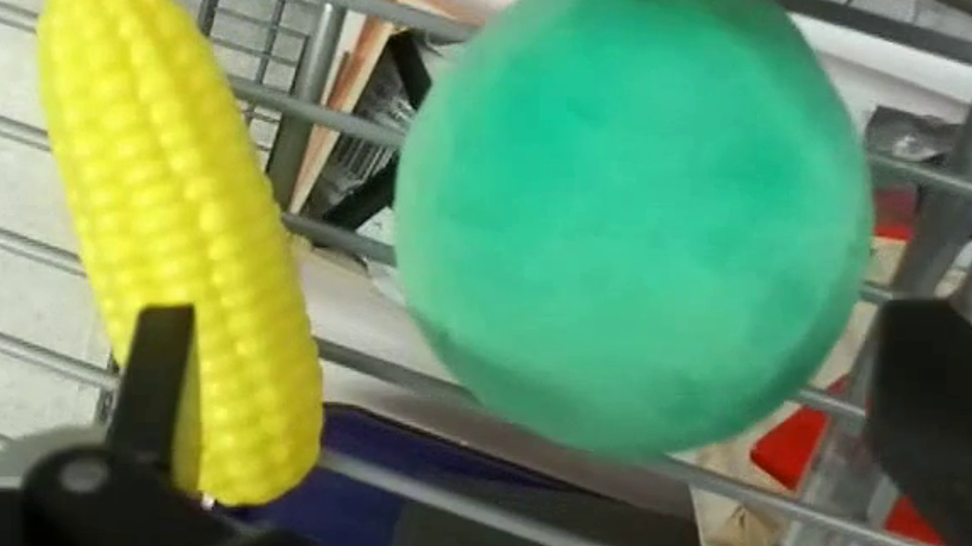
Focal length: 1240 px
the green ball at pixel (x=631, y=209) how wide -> 0.066 meters.
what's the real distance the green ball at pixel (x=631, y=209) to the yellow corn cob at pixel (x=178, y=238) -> 0.071 meters.
